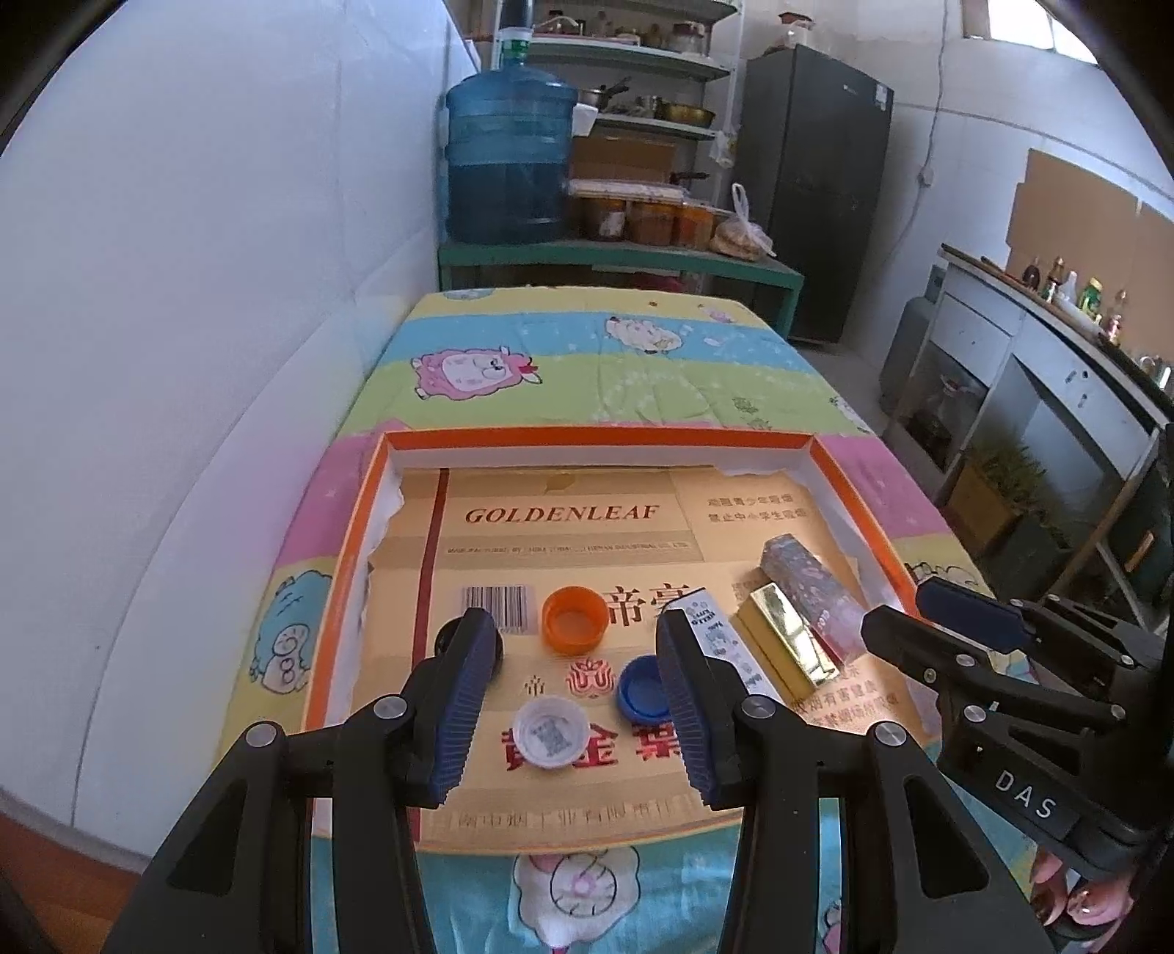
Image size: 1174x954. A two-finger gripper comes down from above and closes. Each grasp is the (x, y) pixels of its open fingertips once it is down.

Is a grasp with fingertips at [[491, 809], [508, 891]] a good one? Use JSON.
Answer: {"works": true}

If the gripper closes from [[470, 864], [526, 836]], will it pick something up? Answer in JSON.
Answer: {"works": false, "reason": "slips"}

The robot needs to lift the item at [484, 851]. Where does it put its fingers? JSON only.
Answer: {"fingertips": [[496, 820], [500, 881]]}

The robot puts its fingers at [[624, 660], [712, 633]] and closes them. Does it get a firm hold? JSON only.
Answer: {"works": false, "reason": "misses"}

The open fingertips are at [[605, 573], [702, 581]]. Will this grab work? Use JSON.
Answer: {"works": false, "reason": "misses"}

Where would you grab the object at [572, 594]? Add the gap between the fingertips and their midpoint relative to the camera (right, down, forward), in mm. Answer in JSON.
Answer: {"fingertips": [[519, 616], [628, 630]], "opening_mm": 52, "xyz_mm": [-2, 56, 207]}

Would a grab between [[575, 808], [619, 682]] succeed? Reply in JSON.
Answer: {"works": false, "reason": "slips"}

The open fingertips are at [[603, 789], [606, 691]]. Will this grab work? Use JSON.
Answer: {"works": false, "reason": "slips"}

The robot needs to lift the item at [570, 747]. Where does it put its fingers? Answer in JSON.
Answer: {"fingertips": [[547, 787], [553, 689]]}

